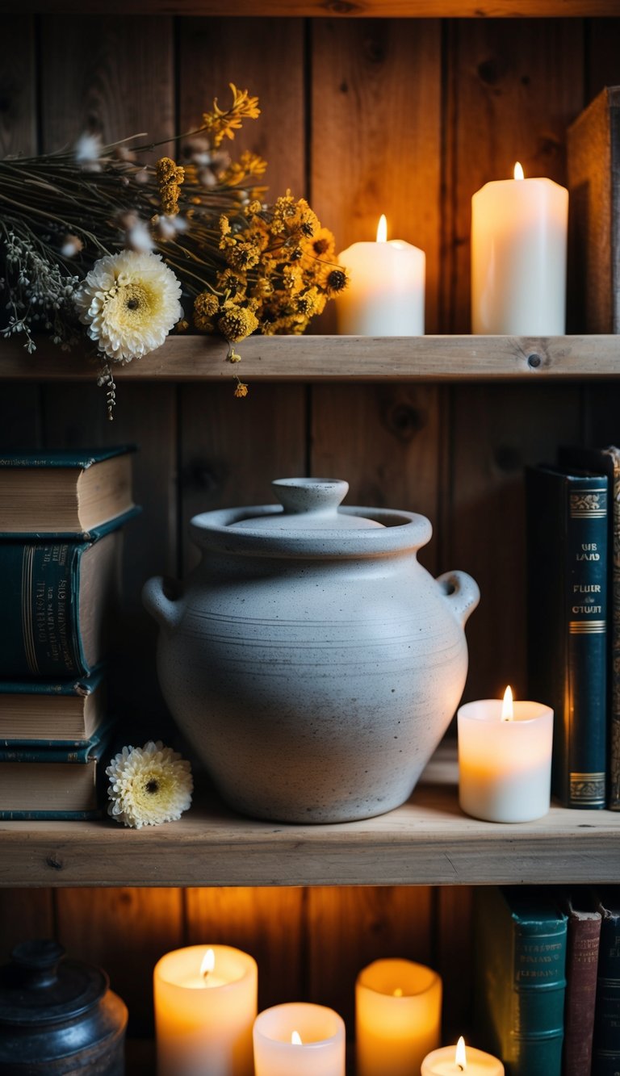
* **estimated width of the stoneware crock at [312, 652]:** 9.2 in
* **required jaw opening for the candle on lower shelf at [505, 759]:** 2.6 in
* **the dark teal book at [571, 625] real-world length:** 9.6 in
